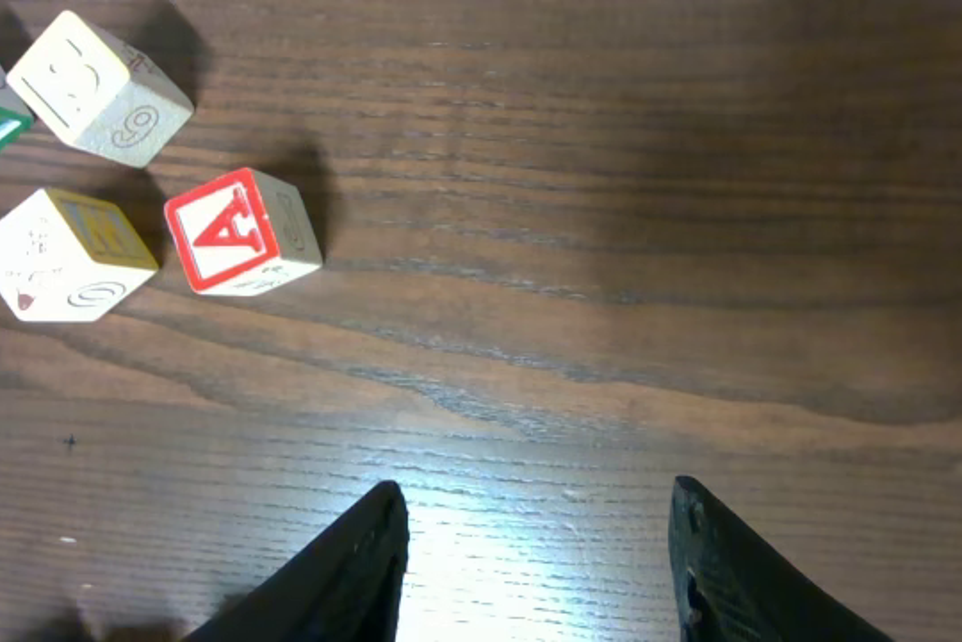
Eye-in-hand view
If the green-edged block at x=8, y=123 were pushed directly away from the red-edged block at x=237, y=220, would it move to the left or right in the image?

Left

Which side of the green-edged block at x=8, y=123 needs a block so the red-edged block at x=237, y=220 can't slide sideways into it, left or right, from the camera's view?

Right

Which side of the photo, bottom or top, should a crop start from so that the red-edged block at x=237, y=220 disappears before the green-edged block at x=8, y=123?

Bottom

Working up from the photo's lower edge, would the green-edged block at x=8, y=123 be met sooner than the red-edged block at x=237, y=220?

No

